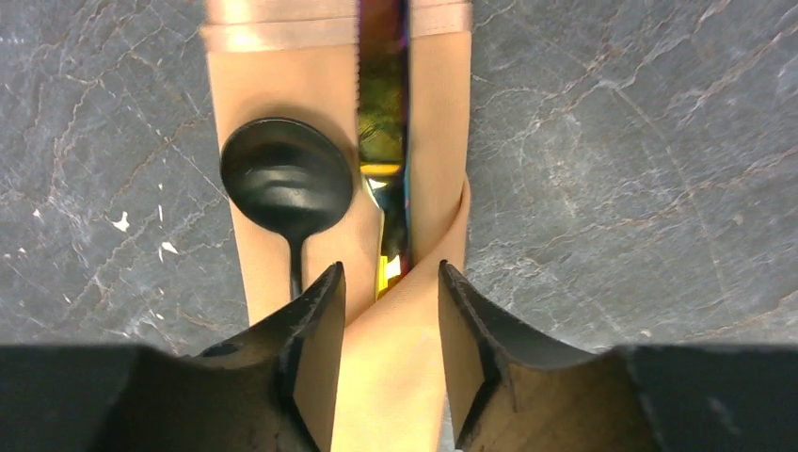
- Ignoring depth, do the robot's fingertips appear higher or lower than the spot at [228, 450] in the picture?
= Higher
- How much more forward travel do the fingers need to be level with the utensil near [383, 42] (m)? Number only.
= 0.060
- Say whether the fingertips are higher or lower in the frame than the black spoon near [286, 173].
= Lower
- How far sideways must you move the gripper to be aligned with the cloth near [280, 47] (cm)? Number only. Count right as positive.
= -4.2
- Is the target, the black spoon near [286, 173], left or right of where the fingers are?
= left
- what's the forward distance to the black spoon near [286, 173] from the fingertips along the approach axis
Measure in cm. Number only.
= 2.6
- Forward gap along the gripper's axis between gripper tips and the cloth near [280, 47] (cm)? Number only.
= 6.7
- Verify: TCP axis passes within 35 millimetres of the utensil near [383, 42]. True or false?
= False
